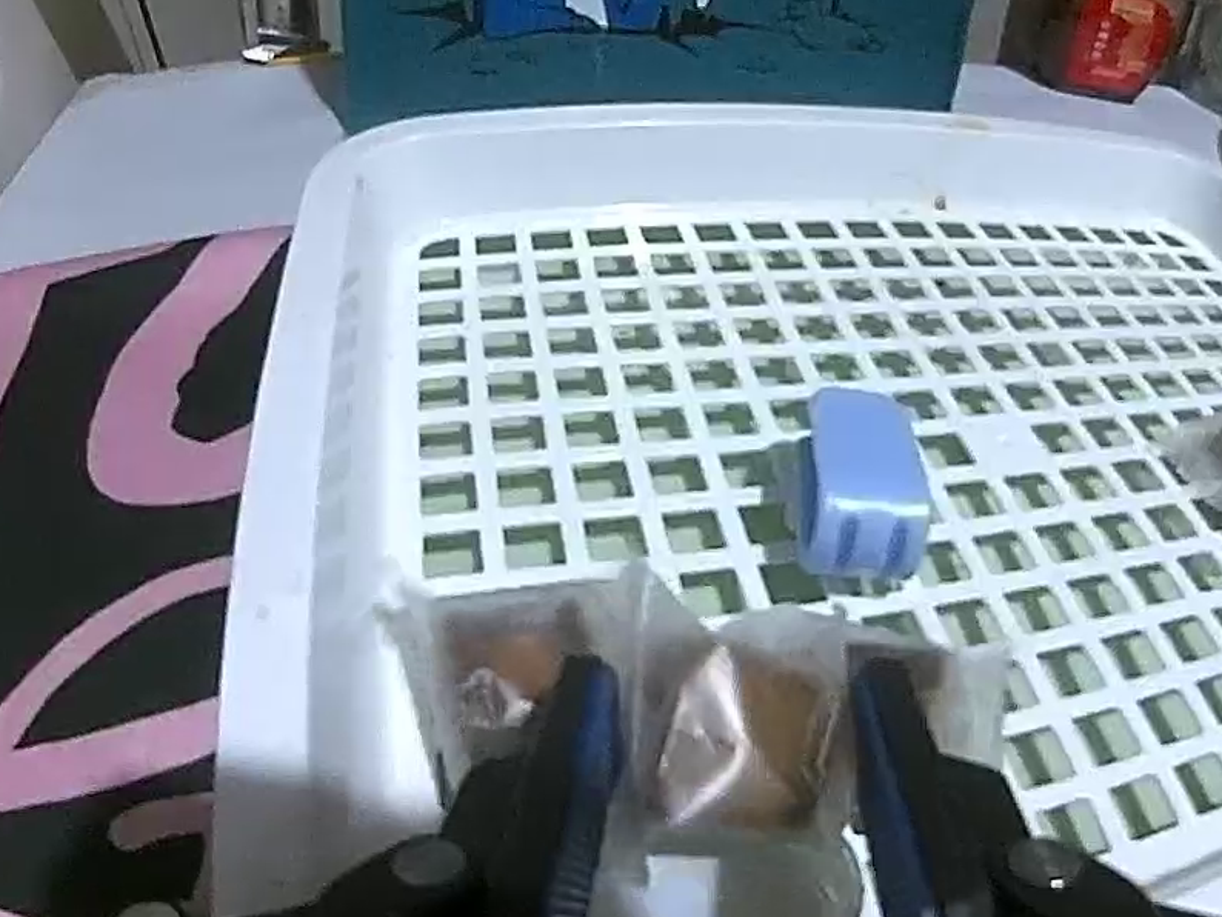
If an object at the centre and the blue clip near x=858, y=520 were listed from right to left, would the blue clip be listed after or before the centre object? Before.
Say someone nudges the blue clip straight toward the middle of the picture. Would it slide right or left? Left.
